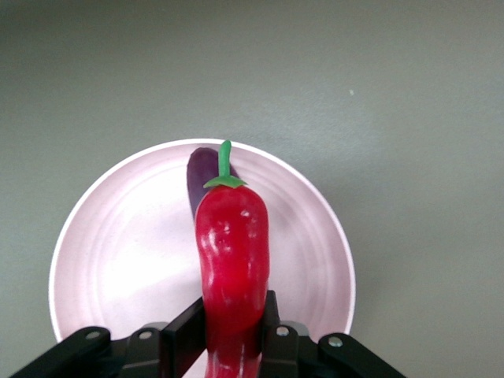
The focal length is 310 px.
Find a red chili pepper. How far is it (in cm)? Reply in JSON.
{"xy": [231, 214], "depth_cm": 12.6}
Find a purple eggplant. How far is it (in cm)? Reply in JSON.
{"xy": [203, 161], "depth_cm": 18.4}
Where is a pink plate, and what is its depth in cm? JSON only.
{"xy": [124, 267], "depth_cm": 21.2}
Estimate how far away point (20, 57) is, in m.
0.220
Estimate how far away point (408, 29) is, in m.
0.223
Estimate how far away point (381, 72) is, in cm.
22.3
